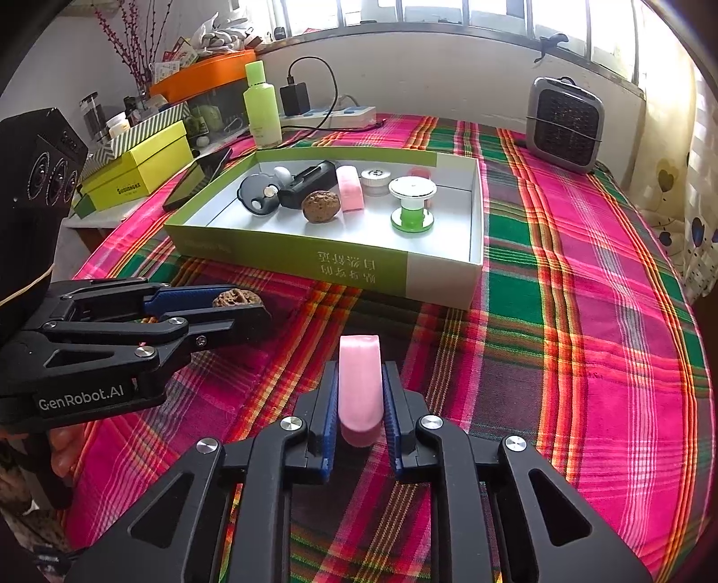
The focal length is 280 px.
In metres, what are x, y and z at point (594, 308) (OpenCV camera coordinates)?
(0.163, 0.005, 0.137)

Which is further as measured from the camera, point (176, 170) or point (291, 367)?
point (176, 170)

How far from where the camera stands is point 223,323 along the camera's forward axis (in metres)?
0.11

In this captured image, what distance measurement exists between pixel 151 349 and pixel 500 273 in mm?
189

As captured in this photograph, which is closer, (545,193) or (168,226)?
(168,226)

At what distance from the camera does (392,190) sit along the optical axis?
0.18m

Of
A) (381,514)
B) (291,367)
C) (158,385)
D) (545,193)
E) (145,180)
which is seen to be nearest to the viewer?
(158,385)

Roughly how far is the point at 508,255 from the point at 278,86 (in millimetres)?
718

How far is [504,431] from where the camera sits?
0.10m

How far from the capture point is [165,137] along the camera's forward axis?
1.171ft

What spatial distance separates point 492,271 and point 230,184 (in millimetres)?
262

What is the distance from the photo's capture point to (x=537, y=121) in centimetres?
26.3

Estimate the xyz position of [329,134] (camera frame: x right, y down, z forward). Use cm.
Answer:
(-4.4, -27.1, 39.0)

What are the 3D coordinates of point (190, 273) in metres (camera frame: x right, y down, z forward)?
(-0.136, -0.023, 0.198)

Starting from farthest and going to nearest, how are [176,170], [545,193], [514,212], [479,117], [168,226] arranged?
1. [479,117]
2. [176,170]
3. [545,193]
4. [514,212]
5. [168,226]

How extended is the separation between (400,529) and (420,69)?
27.39 inches

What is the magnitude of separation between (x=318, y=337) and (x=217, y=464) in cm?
9.5

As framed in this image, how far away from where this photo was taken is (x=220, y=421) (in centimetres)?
12.1

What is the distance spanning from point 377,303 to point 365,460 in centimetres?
8.7

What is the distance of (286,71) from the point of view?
0.50m

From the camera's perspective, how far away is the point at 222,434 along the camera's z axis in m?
0.12

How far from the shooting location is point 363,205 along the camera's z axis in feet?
0.74
